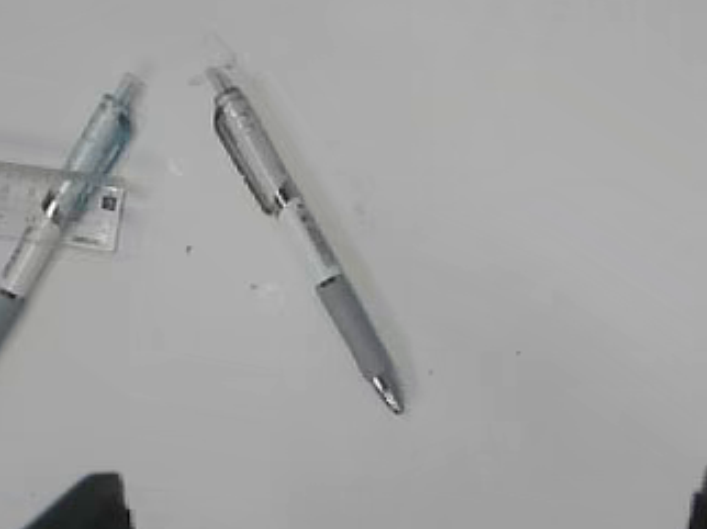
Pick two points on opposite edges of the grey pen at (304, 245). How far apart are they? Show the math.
True span ≈ 15.2 cm
Endpoints: (207, 70), (398, 413)
Span in the image = sqrt((398 - 207)^2 + (413 - 70)^2) = 393 px
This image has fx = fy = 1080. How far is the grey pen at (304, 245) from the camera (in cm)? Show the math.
Depth = focal length * true span / span in the image = 1080 * 15.2 / 393 = 41.8 cm
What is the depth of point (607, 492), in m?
0.39
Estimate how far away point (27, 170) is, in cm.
41.9
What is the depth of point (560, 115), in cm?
40.6
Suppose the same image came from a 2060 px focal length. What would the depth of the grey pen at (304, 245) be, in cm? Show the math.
Depth = focal length * true span / span in the image = 2060 * 15.2 / 393 = 79.7 cm
